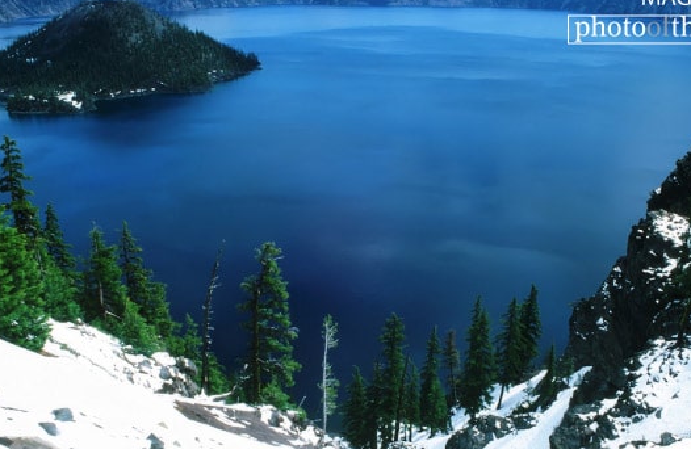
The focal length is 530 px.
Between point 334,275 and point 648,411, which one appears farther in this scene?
point 334,275

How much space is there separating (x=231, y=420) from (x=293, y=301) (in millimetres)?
42755

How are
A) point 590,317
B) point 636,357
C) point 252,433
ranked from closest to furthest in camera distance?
point 252,433
point 636,357
point 590,317

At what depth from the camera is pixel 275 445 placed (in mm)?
21783

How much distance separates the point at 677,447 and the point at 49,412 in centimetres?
1787

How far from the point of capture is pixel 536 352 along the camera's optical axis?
56156mm

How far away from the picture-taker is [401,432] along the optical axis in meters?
54.8

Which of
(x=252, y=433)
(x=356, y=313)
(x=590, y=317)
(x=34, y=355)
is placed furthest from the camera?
(x=356, y=313)

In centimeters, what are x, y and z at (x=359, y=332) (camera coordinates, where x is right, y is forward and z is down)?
(156, 6257, 1271)

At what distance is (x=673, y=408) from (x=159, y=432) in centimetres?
2597

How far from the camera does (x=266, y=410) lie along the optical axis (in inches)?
1105

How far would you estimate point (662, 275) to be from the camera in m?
43.5

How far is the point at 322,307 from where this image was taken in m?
65.9

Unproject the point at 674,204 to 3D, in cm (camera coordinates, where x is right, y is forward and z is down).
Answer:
(3134, 5235, -192)

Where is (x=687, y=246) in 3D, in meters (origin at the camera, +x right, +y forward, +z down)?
(24.27, 39.00, 1.56)

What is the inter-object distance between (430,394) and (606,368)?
15.8 meters

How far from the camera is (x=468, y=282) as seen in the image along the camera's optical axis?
72209 millimetres

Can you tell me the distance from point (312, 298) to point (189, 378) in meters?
34.2

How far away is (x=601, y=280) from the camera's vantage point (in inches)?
2849

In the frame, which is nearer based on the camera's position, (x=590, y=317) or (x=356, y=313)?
(x=590, y=317)

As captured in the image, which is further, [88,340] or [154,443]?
[88,340]

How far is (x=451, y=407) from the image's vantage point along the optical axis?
60.1 m

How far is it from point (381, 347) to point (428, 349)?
11.7m
